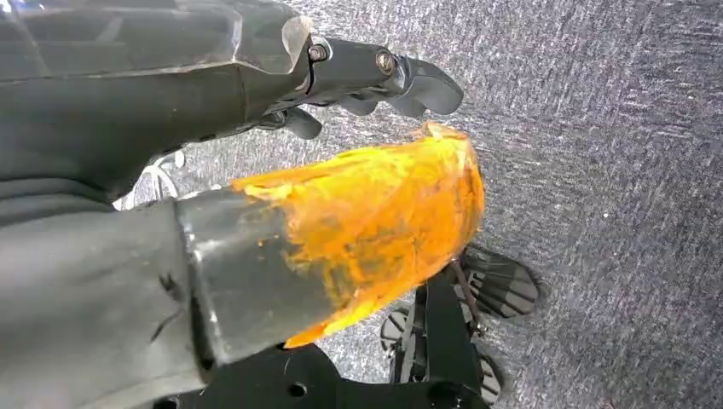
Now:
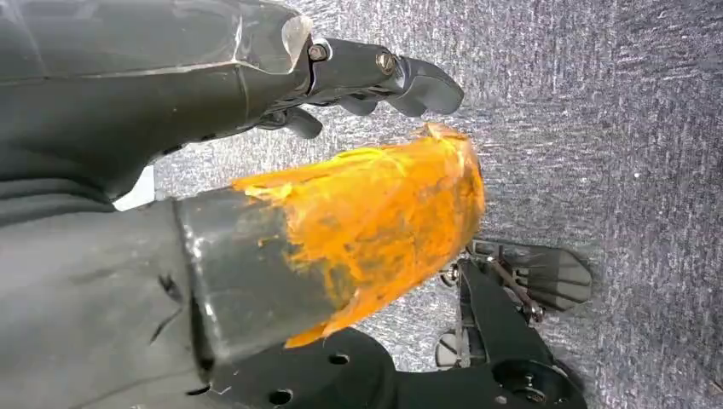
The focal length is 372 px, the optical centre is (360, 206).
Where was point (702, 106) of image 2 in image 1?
[683, 169]
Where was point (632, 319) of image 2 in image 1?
[561, 337]
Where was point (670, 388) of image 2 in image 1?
[574, 399]
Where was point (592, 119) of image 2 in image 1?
[583, 152]
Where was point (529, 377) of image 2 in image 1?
[458, 399]
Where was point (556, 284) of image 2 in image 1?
[506, 293]
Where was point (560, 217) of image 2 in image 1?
[527, 235]
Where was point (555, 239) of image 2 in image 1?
[516, 252]
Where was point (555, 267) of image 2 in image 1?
[509, 278]
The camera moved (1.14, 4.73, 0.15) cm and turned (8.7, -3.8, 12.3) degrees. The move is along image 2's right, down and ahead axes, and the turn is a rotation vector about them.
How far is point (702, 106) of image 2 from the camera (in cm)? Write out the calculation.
Same point in image 1: (683, 169)
Lens distortion: small
Corrected for the turn = (683, 169) rotated by (-8.7, 3.8, -12.3) degrees = (712, 151)
Shift in y = 151 - 106 = 45 px
Pixels from centre = 151 - 206 = -55 px
Depth = (focal length * move down - pixels from centre * move ahead) / shift = (372 * 4.73 - (-55) * 0.15) / 45 = (1759.56 - (-8.25)) / 45 = 1767.81 / 45 = 39.3 cm
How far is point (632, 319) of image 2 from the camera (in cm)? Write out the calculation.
Same point in image 1: (561, 337)
Lens distortion: small
Corrected for the turn = (561, 337) rotated by (-8.7, 3.8, -12.3) degrees = (640, 356)
Shift in y = 356 - 319 = 37 px
Pixels from centre = 356 - 206 = 150 px
Depth = (focal length * move down - pixels from centre * move ahead) / shift = (372 * 4.73 - 150 * 0.15) / 37 = (1759.56 - 22.5) / 37 = 1737.06 / 37 = 46.9 cm
